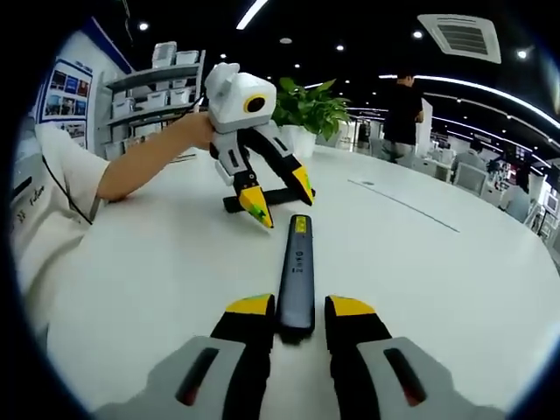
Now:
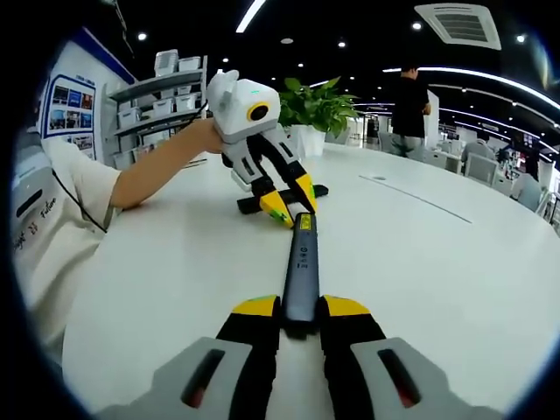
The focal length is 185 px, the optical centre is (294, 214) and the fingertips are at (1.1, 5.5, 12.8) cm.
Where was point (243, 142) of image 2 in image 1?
[234, 134]
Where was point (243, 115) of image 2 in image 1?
[240, 105]
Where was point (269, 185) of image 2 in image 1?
[252, 180]
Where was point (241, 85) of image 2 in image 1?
[240, 77]
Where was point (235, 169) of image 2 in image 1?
[221, 160]
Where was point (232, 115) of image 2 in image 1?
[229, 105]
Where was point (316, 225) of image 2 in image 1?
[311, 228]
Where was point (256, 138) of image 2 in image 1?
[248, 132]
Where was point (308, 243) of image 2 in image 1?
[303, 247]
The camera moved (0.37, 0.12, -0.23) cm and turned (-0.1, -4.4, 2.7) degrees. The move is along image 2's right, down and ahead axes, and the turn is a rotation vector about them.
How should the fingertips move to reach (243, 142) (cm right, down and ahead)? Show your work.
Match in image 1: (234, 134)
Lens distortion: small
Without the rotation = (234, 134) rotated by (0.1, 4.4, -2.7) degrees = (246, 138)
Parallax in y = 138 − 142 = -4 px, too small to triangulate
Depth ≈ 20.5 cm
Right of the camera ≈ -6.2 cm
Down from the camera ≈ -8.8 cm
From the fingertips = (right, down, depth) − fingertips = (-6.2, -8.8, 20.5) − (1.1, 5.5, 12.8) = (-7.3, -14.3, 7.7) cm
Between the fingers? no
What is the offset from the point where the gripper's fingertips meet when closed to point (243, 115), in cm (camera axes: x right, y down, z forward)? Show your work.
Match in image 1: (240, 105)
Lens distortion: too large to triangulate
Depth ≈ 16.6 cm
Right of the camera ≈ -5.3 cm
Down from the camera ≈ -10.3 cm
From the fingertips = (right, down, depth) − fingertips = (-5.3, -10.3, 16.6) − (1.1, 5.5, 12.8) = (-6.4, -15.8, 3.8) cm
Between the fingers? no
